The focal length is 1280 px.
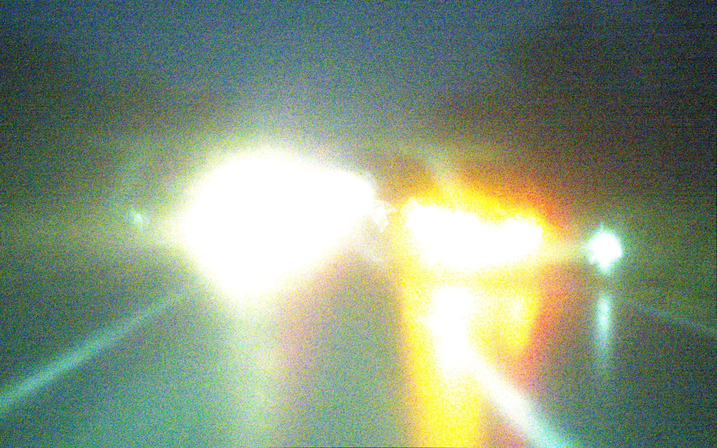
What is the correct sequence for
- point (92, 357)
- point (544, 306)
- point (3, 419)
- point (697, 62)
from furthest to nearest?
point (697, 62) > point (544, 306) > point (92, 357) > point (3, 419)

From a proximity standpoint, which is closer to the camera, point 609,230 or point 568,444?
point 568,444

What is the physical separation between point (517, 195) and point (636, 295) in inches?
153

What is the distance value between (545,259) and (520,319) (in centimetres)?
126

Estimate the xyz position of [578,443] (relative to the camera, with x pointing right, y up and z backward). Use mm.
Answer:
(1364, -1365, -7839)

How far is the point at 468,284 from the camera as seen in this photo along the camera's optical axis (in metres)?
24.9

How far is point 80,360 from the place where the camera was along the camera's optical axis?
12132 millimetres

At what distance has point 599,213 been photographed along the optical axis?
26968 millimetres

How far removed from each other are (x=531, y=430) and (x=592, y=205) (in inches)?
735

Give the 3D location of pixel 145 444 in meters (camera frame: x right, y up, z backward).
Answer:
(-1.33, -1.41, -8.08)

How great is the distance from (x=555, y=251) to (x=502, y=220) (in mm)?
1191

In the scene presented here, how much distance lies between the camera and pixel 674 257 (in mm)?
32426

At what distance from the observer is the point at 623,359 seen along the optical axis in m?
26.7

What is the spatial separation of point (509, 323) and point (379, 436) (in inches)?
655

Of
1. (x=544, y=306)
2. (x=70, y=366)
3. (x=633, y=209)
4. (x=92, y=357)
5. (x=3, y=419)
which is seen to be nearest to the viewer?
(x=3, y=419)

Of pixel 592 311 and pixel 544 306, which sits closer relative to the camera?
pixel 544 306

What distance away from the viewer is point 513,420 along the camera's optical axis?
9.14 m

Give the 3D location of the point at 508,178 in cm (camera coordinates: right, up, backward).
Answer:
(295, 78, -2481)

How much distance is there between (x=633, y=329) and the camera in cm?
2695

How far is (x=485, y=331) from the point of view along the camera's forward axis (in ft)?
81.6

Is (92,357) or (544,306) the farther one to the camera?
(544,306)

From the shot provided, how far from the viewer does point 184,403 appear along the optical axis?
31.6 ft

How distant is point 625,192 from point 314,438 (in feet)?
64.0
